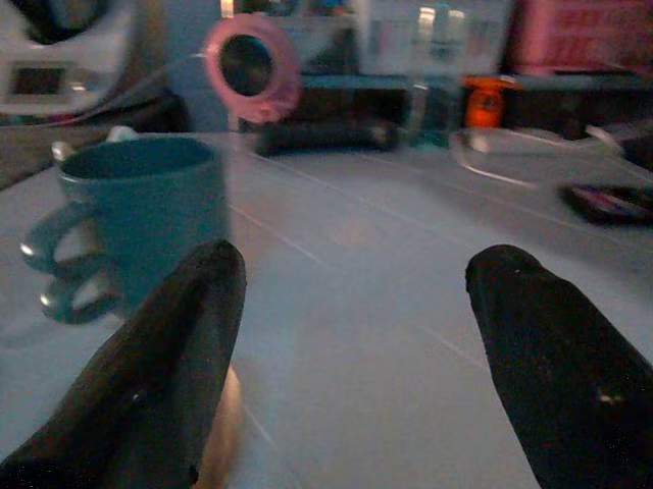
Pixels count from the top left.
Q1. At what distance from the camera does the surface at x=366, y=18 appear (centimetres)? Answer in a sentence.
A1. The surface at x=366, y=18 has a depth from the camera of 55 cm.

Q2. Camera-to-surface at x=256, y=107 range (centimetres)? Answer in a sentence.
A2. From the viewpoint of this photo, the surface at x=256, y=107 is 56 cm away.

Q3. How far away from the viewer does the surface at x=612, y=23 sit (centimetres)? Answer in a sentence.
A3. From the viewpoint of this photo, the surface at x=612, y=23 is 53 cm away.

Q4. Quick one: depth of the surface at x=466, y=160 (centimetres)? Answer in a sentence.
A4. From where the picture was taken, the surface at x=466, y=160 is about 55 cm away.

